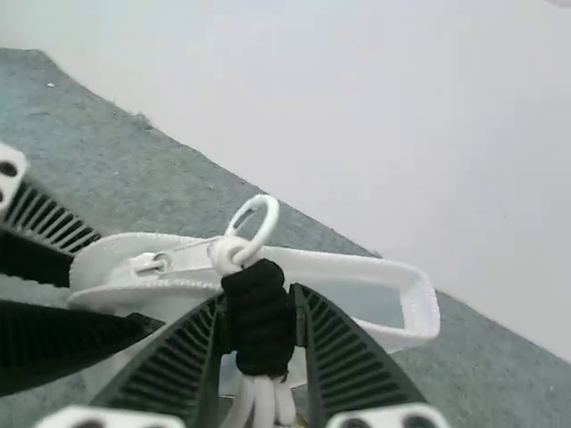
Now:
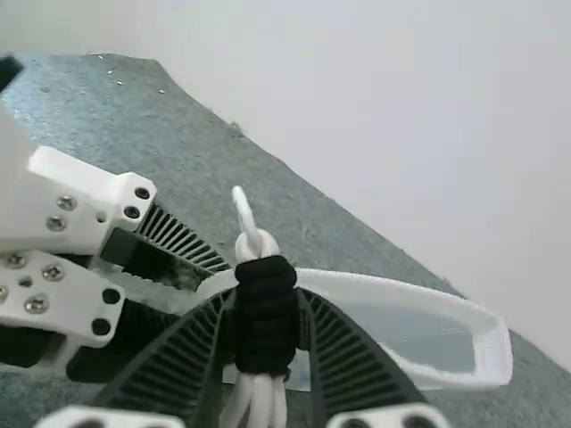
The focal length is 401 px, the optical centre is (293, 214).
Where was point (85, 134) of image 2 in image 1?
out of view
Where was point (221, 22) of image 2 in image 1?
[111, 4]
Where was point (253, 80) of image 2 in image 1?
[156, 66]
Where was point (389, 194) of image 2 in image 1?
[313, 175]
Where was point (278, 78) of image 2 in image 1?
[183, 62]
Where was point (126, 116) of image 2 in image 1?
[9, 117]
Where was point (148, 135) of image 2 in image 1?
[38, 136]
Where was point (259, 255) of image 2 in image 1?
moved
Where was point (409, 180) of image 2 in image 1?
[331, 158]
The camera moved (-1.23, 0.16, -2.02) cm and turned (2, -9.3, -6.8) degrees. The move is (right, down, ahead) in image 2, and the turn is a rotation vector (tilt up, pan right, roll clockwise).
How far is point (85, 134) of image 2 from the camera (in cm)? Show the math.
Same point in image 1: out of view, so can't triangulate
Depth by eye ≈ 47.1 cm
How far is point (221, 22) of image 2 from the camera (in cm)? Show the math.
Same point in image 1: (111, 4)
Lens distortion: small
Without the rotation = (111, 4) rotated by (-2, 9.3, 6.8) degrees = (210, 17)
Shift in x = 210 - 221 = -11 px
Pixels from centre = 210 - 293 = -83 px
Depth = (focal length * move right - pixels from centre * move ahead) / shift = (401 * (-1.23) - (-83) * (-2.02)) / (-11) = (-493.23 - 167.66) / (-11) = -660.89 / (-11) = 60.1 cm
